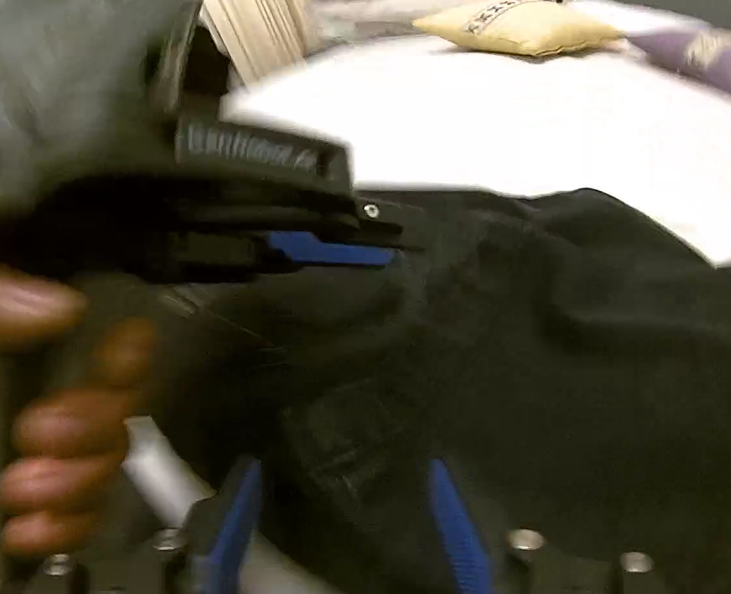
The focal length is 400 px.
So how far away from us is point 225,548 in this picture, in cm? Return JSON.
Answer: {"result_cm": 7.0}
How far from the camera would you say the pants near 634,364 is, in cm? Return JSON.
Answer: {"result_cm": 17.5}
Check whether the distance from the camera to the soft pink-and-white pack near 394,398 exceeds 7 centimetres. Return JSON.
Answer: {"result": null}
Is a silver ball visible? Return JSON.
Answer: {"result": false}
